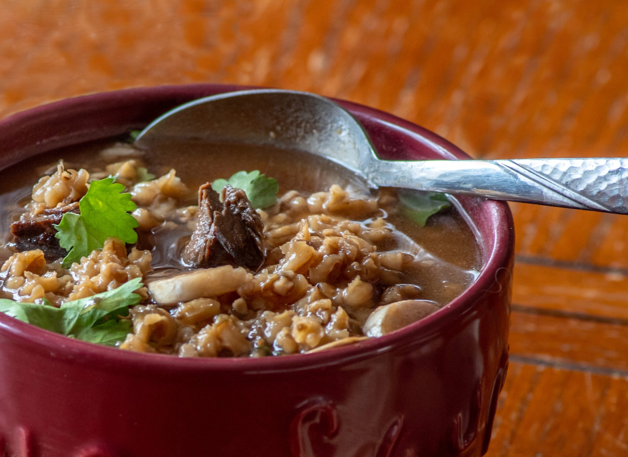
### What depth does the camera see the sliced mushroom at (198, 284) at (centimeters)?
25.8 cm.

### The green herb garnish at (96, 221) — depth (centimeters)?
27.5 cm.

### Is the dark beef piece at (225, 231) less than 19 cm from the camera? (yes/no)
No.

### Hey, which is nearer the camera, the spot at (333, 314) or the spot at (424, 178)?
The spot at (333, 314).

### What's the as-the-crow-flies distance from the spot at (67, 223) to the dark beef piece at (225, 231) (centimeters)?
3.7 cm.

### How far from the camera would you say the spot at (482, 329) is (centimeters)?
24.7 cm.

